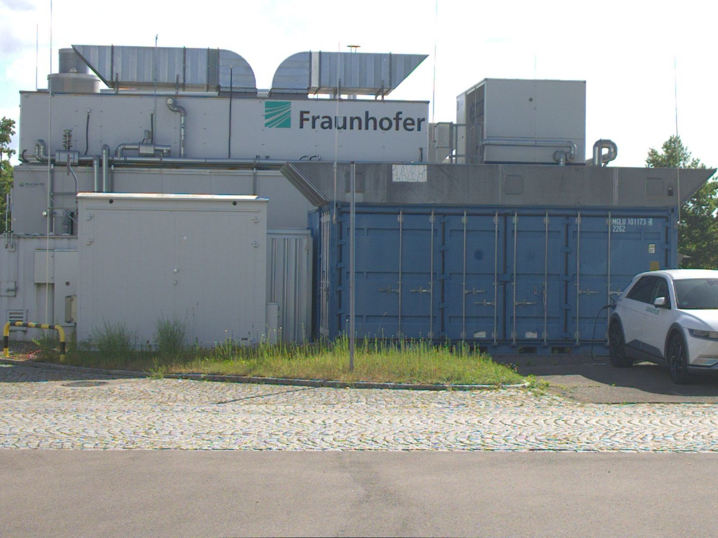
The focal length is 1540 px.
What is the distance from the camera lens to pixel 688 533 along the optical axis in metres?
9.20

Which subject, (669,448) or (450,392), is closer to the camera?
(669,448)

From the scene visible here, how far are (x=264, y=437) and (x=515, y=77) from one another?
63.4ft

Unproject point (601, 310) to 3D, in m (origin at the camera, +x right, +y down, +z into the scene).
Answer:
(4.18, 0.70, 26.60)

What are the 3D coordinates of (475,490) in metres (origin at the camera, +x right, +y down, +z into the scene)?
(0.81, 1.53, 10.72)

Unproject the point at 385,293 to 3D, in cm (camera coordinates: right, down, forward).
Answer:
(45, 42, 2619)

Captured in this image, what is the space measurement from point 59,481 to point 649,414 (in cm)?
880

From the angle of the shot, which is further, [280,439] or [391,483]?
[280,439]

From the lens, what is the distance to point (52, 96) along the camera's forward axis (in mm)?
31829

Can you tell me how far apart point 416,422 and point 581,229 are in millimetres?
11140

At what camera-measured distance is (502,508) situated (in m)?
9.95

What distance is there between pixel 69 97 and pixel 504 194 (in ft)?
34.0

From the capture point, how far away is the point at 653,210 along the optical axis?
26687mm

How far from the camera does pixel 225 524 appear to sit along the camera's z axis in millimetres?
9129

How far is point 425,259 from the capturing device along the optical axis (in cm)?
2624

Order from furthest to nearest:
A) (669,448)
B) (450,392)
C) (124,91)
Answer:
(124,91) > (450,392) > (669,448)

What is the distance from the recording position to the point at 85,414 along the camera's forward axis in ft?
54.2

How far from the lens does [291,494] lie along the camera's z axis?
1031 centimetres

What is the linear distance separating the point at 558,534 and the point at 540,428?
22.1 ft

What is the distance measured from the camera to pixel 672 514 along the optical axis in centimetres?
988

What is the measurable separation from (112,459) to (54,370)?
11.6 metres

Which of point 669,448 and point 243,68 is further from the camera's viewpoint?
point 243,68

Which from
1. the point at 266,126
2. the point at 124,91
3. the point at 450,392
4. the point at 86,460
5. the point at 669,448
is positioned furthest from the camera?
the point at 124,91
